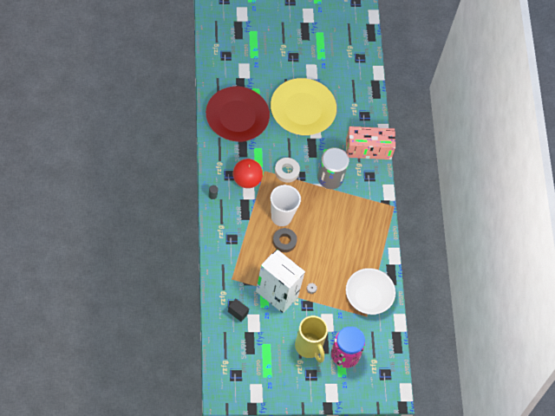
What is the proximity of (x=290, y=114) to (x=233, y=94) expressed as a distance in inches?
6.62

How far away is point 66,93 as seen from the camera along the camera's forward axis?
4.819 metres

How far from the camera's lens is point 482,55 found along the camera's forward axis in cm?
423.6

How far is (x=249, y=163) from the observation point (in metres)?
3.994

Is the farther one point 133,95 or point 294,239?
point 133,95

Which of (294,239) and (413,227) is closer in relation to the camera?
(294,239)

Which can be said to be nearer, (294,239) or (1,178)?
(294,239)

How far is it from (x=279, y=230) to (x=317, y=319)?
313 mm

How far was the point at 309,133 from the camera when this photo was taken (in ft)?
13.530

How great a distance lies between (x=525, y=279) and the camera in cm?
377.7

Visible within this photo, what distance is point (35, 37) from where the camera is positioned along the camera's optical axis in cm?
490.4

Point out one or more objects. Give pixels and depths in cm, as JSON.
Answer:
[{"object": "plate", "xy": [303, 107], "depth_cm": 417.3}]

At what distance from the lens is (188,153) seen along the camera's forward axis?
15.617 feet

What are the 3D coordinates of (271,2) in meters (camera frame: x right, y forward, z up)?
(-0.016, 4.330, 0.602)

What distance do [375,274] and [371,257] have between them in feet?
0.230

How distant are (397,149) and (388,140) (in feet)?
2.547

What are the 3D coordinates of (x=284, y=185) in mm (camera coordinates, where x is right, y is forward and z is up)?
(20, 3932, 59)

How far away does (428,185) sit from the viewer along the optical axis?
188.65 inches
